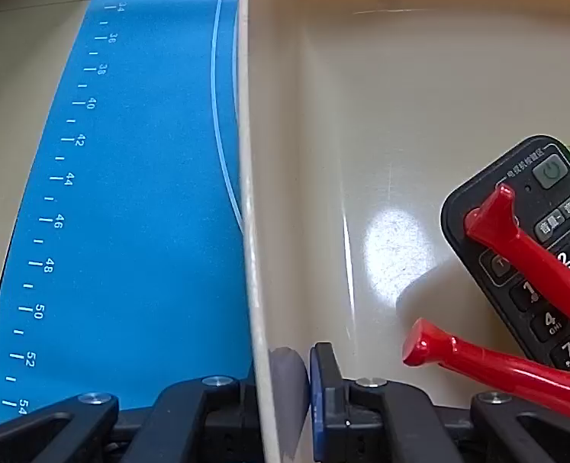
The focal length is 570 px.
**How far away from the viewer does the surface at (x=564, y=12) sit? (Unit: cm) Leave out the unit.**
24.0

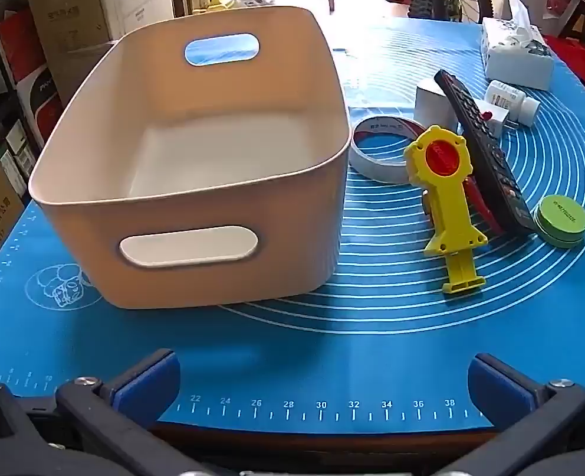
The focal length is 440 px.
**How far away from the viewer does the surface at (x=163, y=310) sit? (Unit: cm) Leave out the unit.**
30.1

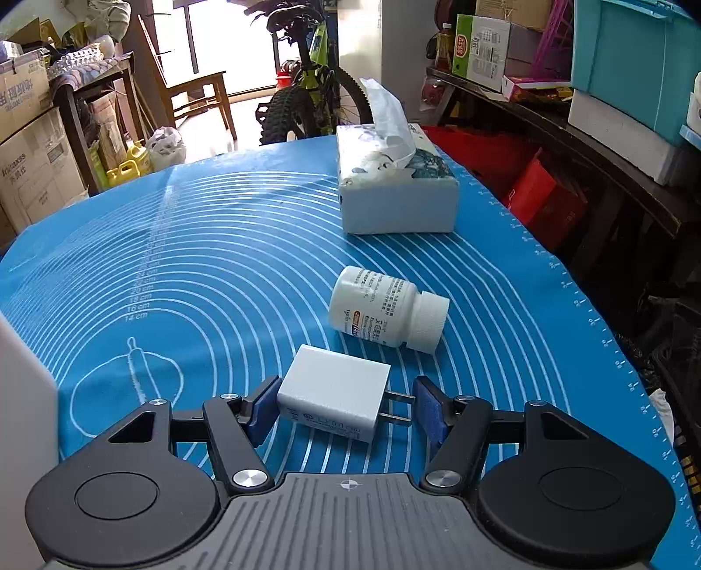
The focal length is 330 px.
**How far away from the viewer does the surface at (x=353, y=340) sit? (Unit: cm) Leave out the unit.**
18.8

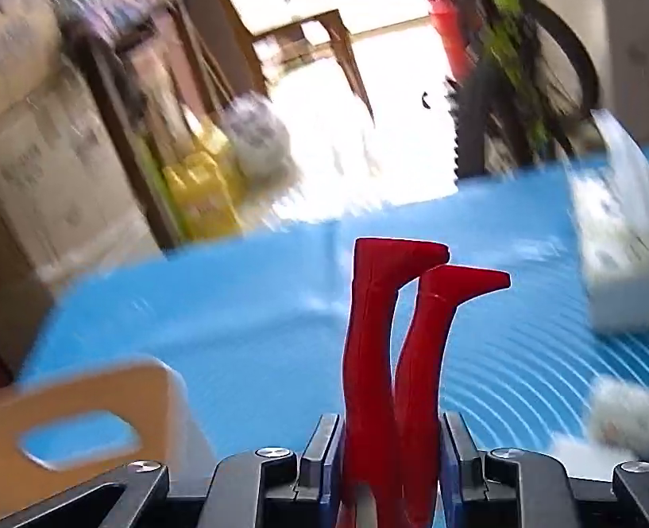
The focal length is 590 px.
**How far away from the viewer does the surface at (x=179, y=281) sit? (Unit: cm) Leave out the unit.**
58.0

